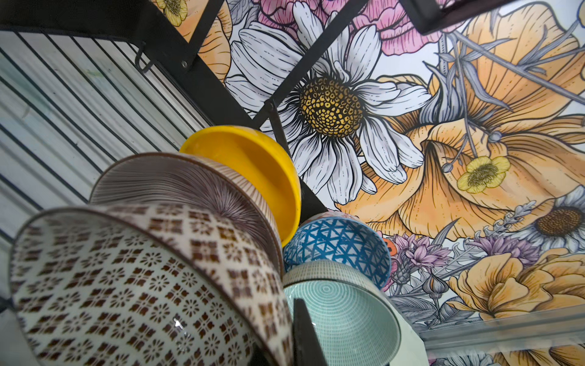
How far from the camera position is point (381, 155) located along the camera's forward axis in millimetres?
340

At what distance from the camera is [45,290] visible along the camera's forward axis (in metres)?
0.08

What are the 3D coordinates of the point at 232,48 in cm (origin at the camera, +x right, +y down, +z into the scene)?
(-8.6, -21.3, 31.9)

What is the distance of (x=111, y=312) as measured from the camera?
0.339 feet

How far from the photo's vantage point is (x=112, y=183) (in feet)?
0.34

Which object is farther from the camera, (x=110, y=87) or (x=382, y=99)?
(x=382, y=99)

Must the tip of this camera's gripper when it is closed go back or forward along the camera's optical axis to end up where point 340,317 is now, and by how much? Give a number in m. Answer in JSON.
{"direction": "forward", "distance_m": 0.124}

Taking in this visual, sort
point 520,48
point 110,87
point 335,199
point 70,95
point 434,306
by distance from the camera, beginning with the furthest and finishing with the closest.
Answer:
point 434,306
point 335,199
point 520,48
point 110,87
point 70,95

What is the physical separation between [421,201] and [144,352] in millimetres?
407

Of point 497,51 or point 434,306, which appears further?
point 434,306

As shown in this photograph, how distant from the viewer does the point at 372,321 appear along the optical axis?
0.20 meters

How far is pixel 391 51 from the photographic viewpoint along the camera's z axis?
0.27m

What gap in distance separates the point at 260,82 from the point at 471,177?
1.200 ft

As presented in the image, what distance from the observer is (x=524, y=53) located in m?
0.24

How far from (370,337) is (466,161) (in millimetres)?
288

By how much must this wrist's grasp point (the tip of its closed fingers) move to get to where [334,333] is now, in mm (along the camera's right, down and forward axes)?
(52, 86, 120)

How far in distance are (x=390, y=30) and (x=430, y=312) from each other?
55.1cm

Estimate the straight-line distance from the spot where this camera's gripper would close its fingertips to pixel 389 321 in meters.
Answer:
0.14

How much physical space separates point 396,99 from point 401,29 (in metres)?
0.08

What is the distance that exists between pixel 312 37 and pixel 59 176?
310mm

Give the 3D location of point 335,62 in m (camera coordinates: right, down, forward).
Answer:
(0.070, -0.177, 0.294)

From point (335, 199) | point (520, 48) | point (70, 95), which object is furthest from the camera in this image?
point (335, 199)

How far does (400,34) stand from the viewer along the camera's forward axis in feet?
0.86

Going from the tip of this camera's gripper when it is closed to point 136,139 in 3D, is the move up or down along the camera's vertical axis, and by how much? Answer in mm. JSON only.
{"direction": "up", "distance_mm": 101}

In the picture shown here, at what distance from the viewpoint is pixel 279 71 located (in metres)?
0.32

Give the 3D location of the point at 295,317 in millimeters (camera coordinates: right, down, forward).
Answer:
(3, 45, 79)

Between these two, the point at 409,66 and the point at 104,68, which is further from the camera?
the point at 409,66
